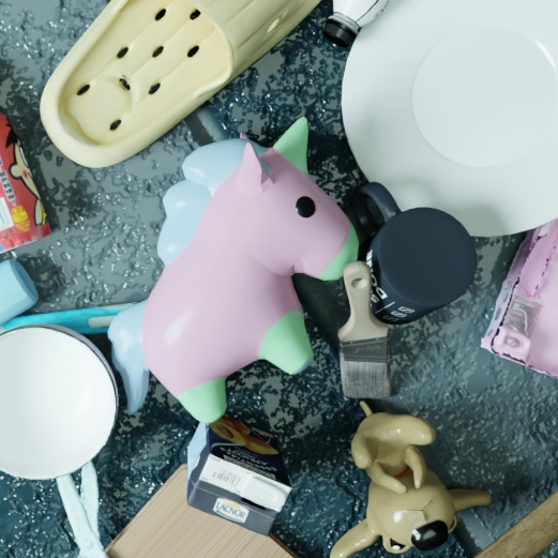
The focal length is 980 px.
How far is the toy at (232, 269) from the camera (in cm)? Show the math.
Edge pixels: (305, 119), (184, 407)
Real size across the view ≈ 22.5 cm
Size in the image = √((305 - 184)² + (407 - 119)²) = 312 px
Depth = focal length × real size / size in the image = 980 × 22.5 / 312 = 70.7 cm
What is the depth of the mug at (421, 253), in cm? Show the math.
Edge pixels: (384, 187), (384, 323)
Real size across the view ≈ 9.9 cm
Size in the image = 323 - 187 = 136 px
Depth = focal length × real size / size in the image = 980 × 9.9 / 136 = 71.3 cm
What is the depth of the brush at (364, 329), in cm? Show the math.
Edge pixels: (359, 260), (365, 399)
Real size across the view ≈ 10.1 cm
Size in the image = √((365 - 359)² + (399 - 260)²) = 139 px
Depth = focal length × real size / size in the image = 980 × 10.1 / 139 = 71.2 cm
